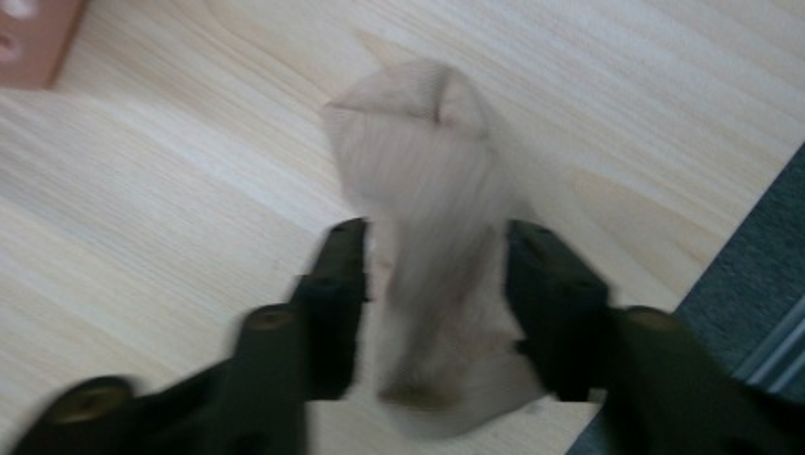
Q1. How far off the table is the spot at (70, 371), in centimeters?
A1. 0.0 centimetres

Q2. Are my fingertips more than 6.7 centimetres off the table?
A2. no

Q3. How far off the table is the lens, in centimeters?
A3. 14.6 centimetres

